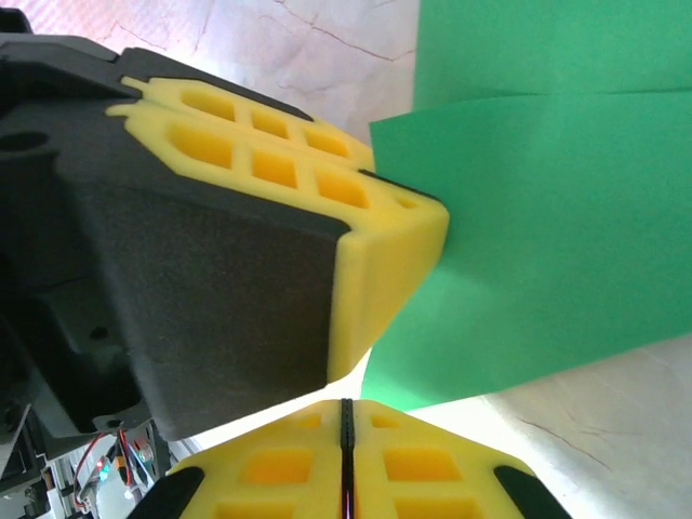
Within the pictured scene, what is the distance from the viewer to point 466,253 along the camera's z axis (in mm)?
91

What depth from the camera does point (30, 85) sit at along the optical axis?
0.063m

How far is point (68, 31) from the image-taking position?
274 millimetres

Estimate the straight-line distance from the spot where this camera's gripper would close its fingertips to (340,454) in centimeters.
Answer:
2.7

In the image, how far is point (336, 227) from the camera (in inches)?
2.45

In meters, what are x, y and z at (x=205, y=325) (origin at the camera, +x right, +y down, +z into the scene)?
(-0.020, 0.010, 0.064)

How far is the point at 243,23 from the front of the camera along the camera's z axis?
0.135 m

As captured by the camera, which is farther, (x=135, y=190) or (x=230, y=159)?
(x=230, y=159)

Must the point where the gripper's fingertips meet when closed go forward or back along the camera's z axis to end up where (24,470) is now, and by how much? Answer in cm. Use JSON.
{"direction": "forward", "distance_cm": 21.0}

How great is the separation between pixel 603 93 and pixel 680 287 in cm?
3.3

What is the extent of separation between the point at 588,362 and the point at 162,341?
0.075 m

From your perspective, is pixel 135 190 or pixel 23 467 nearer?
pixel 135 190

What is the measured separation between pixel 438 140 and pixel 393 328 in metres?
0.052

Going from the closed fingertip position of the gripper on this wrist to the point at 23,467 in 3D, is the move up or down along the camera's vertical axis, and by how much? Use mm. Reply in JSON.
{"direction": "down", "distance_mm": 113}

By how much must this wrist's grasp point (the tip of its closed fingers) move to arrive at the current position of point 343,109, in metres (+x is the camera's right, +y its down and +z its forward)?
(-0.001, -0.075, 0.019)

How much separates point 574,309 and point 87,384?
0.307ft

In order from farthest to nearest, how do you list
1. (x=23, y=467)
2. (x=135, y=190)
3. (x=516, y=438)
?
(x=23, y=467) → (x=516, y=438) → (x=135, y=190)

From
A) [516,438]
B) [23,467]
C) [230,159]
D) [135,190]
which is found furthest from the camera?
[23,467]

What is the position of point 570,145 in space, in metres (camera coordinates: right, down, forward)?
(0.039, -0.020, 0.072)

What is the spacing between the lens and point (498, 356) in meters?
0.092

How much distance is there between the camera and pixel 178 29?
167mm

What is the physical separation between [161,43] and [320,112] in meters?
0.108

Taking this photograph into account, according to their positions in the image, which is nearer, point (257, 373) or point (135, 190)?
point (135, 190)

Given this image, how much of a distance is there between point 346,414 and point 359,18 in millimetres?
90

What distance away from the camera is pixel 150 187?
5.0 centimetres

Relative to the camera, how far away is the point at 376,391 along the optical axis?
0.124 metres

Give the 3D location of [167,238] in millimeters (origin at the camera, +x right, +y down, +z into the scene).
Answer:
(-22, -3, 54)
